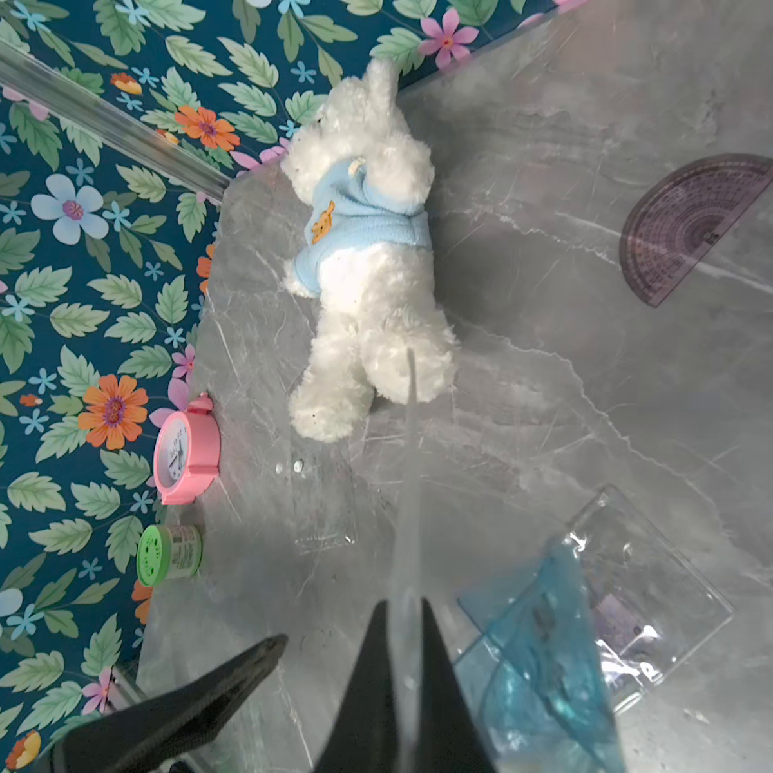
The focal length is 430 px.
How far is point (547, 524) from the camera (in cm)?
30.1
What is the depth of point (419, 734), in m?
0.061
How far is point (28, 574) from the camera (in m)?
0.587
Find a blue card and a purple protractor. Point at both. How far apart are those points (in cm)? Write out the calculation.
Blue card: at (547, 643), depth ≈ 28.7 cm
Purple protractor: at (687, 229), depth ≈ 28.0 cm
Offset across the image ≈ 26.8 cm
Depth offset = 28.7 - 28.0 = 0.7 cm
Distance = √(offset across the image² + depth offset²) = √(26.8² + 0.7²) = 26.8 cm
